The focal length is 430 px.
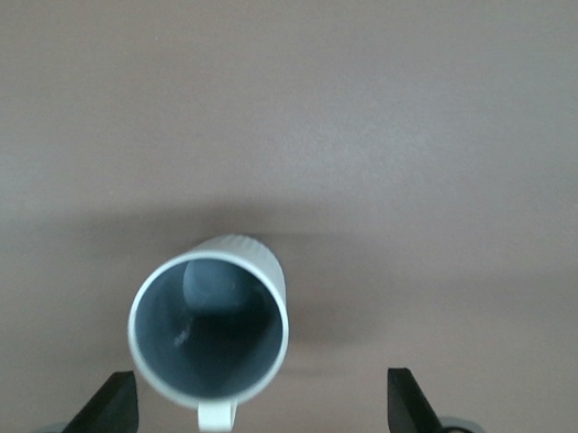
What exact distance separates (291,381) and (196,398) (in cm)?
11.2

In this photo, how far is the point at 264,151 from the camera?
0.304m

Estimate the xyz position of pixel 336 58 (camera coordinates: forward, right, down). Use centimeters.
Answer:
(29.8, 3.3, -11.0)

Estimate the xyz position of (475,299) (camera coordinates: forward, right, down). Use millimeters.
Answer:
(310, 137, 61)

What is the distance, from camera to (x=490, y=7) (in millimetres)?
294

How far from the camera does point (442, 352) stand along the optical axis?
0.313 metres

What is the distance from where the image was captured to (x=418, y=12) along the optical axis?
0.966 ft

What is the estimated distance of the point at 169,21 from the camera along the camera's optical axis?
0.297 m

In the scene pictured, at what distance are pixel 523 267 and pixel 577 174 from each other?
77 millimetres

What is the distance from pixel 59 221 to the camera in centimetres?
30.9

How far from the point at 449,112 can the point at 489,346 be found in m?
0.174

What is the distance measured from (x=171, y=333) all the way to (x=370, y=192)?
0.166 metres

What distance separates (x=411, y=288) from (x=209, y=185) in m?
0.165

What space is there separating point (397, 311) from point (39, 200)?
0.899ft

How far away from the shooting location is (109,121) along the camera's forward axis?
0.994ft

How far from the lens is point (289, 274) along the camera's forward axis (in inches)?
12.22

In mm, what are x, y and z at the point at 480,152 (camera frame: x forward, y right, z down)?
(302, 136, -46)

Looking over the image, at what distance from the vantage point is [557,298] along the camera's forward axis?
30.9cm
